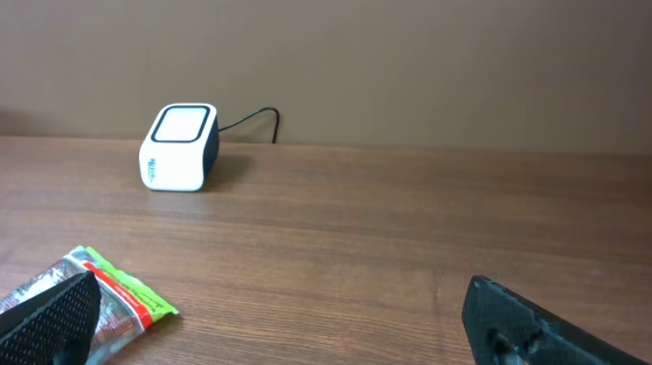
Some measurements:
The TCP must translate sideways to align with the white barcode scanner, by 0.14 meters to the left.
In the pointing direction, the distance still to close between the jaws and the white barcode scanner is 0.40 meters.
